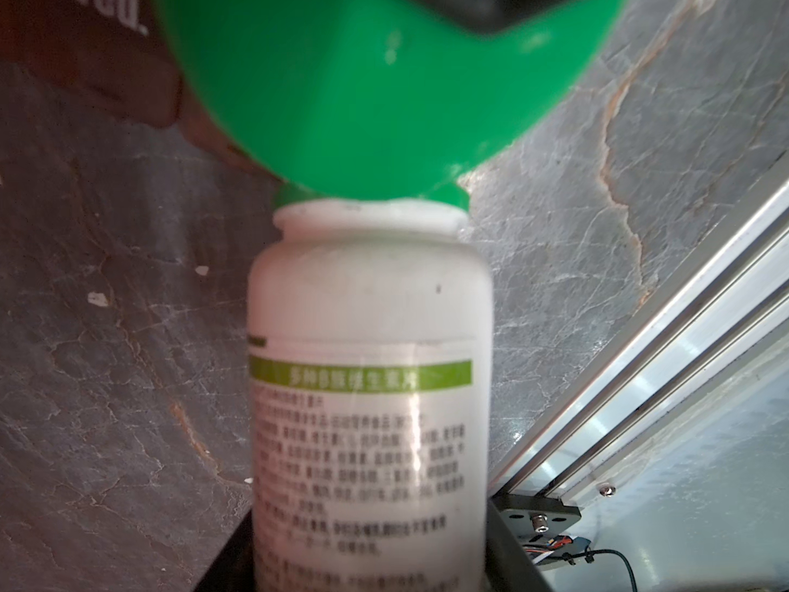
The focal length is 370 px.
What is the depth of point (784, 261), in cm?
14.0
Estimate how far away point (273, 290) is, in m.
0.06
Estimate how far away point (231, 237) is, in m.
0.12
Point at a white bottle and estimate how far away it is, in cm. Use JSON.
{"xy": [371, 293], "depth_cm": 5.5}
